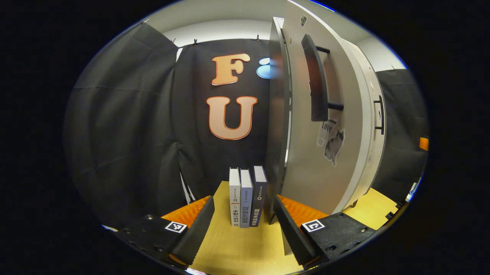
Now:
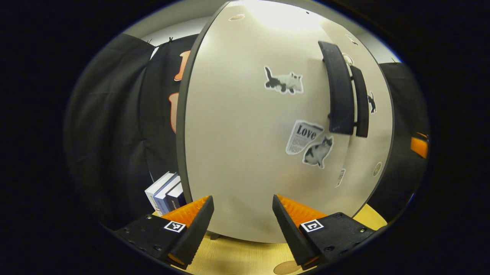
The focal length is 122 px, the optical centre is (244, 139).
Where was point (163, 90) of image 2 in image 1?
[196, 93]
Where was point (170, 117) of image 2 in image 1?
[209, 119]
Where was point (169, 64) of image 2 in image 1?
[201, 67]
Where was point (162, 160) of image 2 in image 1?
[193, 163]
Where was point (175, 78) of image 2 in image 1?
[213, 83]
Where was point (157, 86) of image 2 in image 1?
[190, 89]
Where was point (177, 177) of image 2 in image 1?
[243, 171]
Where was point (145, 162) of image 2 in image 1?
[176, 164]
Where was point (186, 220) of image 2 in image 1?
on the gripper
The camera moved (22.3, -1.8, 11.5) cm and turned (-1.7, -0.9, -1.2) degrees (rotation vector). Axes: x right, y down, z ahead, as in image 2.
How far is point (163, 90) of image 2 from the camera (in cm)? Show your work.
Match in image 1: (196, 93)
Lens distortion: too large to triangulate
Depth: about 59.6 cm
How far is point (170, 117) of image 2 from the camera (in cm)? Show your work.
Match in image 1: (209, 119)
Lens distortion: too large to triangulate
Depth: about 62.0 cm
